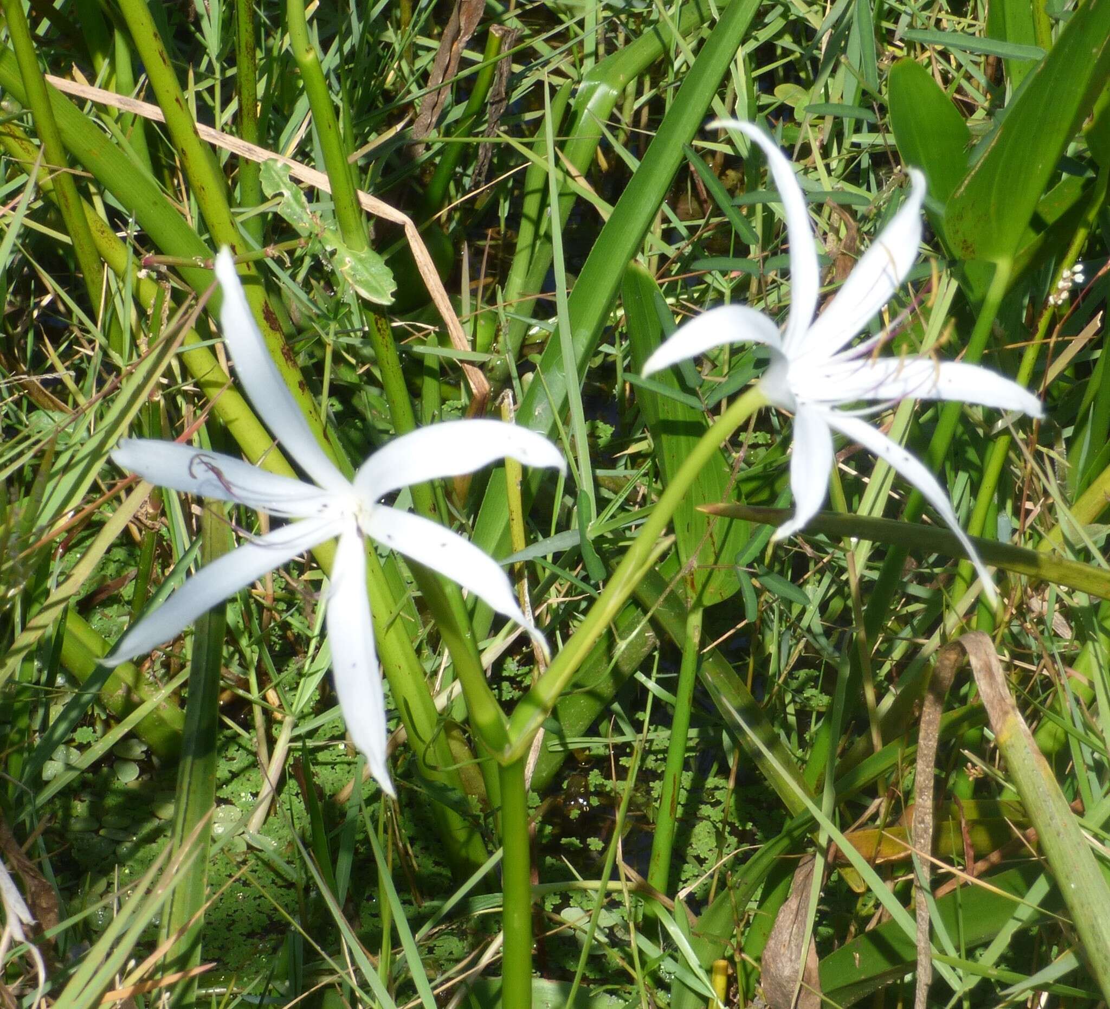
the white flower at (329,520) z distance from camera	343 millimetres
grip width for the white flower at (329,520)	109 millimetres
